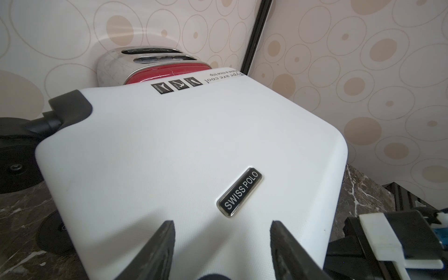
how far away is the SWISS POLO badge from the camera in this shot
13.8 centimeters
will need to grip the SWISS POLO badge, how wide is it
1.5 centimeters
